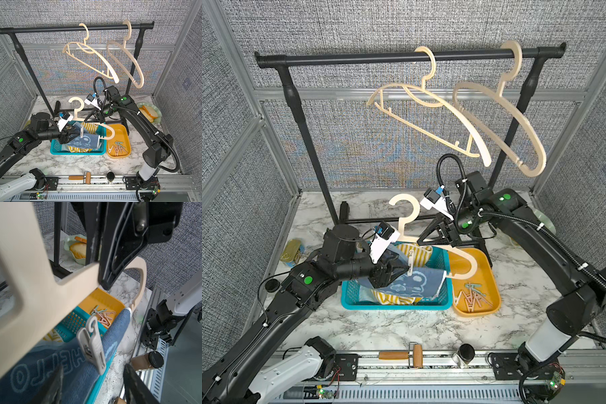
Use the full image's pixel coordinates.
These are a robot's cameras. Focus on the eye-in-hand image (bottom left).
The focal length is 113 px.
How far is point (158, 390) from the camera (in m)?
0.378
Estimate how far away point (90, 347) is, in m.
0.097
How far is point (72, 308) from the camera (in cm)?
6.5
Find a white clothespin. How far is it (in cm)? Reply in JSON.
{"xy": [93, 347], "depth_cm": 9.6}
